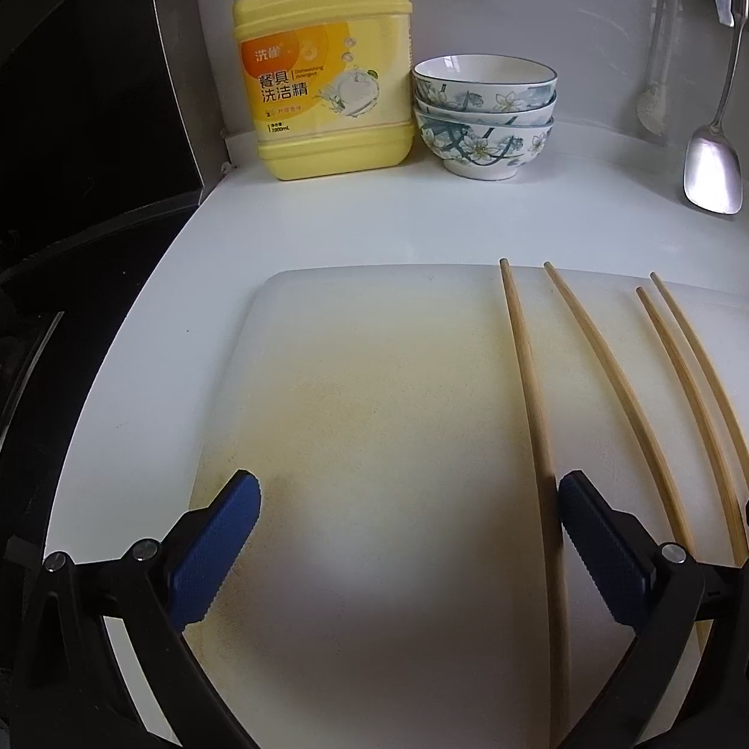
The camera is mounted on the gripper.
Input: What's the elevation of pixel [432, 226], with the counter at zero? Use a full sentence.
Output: Relative to the counter, the height of pixel [432, 226] is 0.000 m.
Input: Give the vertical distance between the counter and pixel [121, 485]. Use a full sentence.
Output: Pixel [121, 485] is 0.000 m above the counter.
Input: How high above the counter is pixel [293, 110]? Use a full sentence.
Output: Measured up from the counter, pixel [293, 110] is at 0.069 m.
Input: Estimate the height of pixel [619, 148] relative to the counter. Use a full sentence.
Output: Measured up from the counter, pixel [619, 148] is at 0.020 m.
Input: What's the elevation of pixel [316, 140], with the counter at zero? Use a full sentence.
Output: Measured up from the counter, pixel [316, 140] is at 0.039 m.
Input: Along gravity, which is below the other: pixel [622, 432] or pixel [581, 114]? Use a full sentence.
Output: Of pixel [622, 432] and pixel [581, 114], pixel [622, 432] is lower.
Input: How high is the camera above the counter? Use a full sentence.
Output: The camera is 0.132 m above the counter.
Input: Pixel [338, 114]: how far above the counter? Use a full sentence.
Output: Measured up from the counter, pixel [338, 114] is at 0.059 m.
